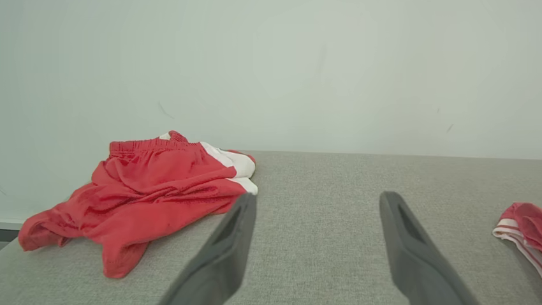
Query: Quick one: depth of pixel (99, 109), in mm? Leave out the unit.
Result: 694
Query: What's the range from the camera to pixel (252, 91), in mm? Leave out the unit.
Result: 630
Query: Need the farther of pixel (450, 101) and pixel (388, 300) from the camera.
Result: pixel (450, 101)
